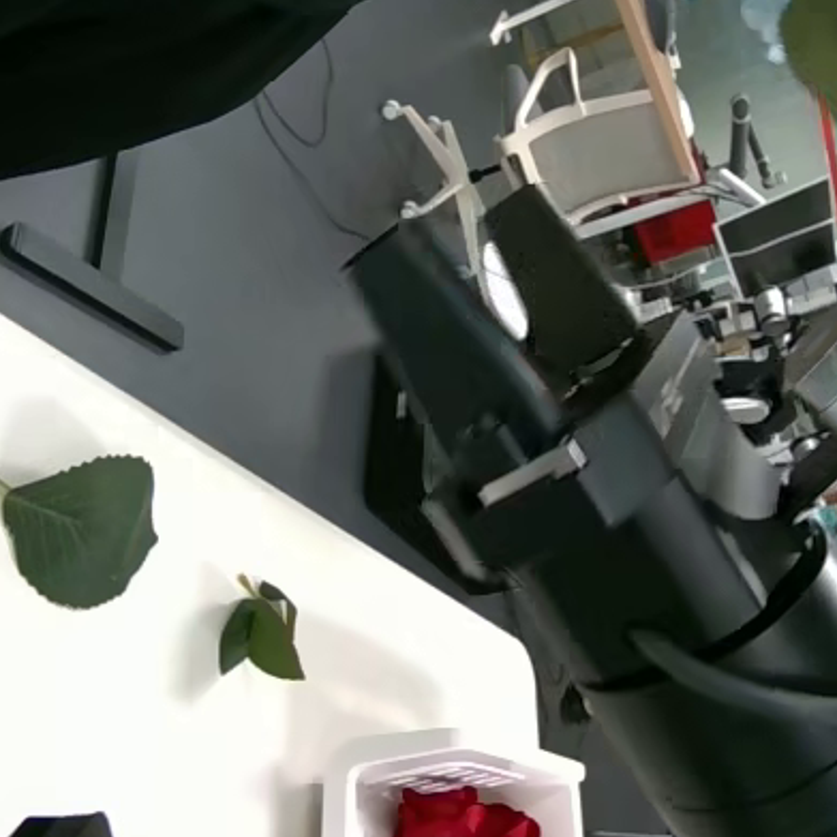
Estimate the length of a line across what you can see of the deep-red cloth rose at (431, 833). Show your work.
Actual span ≈ 6.8 cm
Edges: (394, 833), (482, 833)
Span in the image = 482 − 394 = 88 px
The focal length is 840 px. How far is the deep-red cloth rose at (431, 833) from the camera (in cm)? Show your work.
Depth = focal length × actual span ÷ span in the image = 840 × 6.8 ÷ 88 = 64.9 cm
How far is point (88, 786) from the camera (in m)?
0.44
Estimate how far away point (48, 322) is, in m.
1.47
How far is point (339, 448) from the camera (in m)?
2.26
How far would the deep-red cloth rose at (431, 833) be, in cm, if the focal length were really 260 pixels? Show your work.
Depth = focal length × actual span ÷ span in the image = 260 × 6.8 ÷ 88 = 20.1 cm
